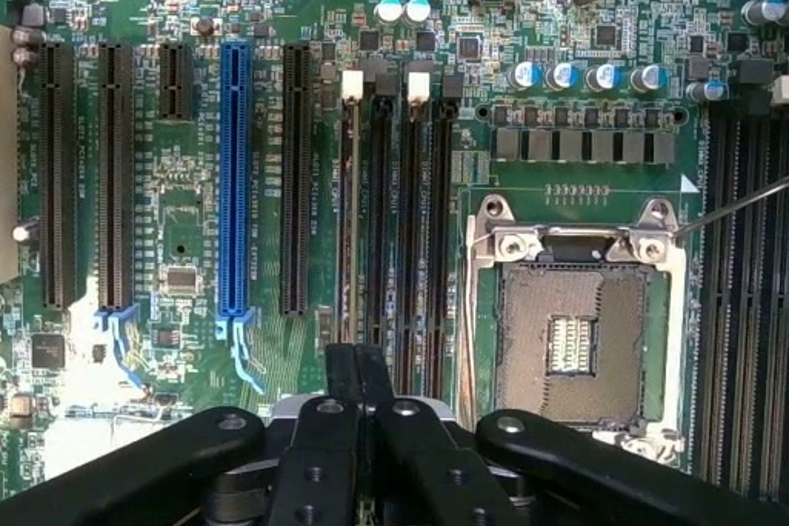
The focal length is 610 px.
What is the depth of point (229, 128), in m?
0.202
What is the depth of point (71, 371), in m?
0.214
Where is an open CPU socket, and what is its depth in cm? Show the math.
Pixel: (580, 340)
Opposite edges: (495, 326), (681, 331)
Size in the image = sqrt((681 - 495)^2 + (331 - 326)^2) = 186 px
Physical size: about 6.4 cm
Distance = focal length * physical size / size in the image = 610 * 6.4 / 186 = 21.0 cm
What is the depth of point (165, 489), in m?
0.086
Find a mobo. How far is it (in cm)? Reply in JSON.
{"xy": [200, 248], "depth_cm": 21.0}
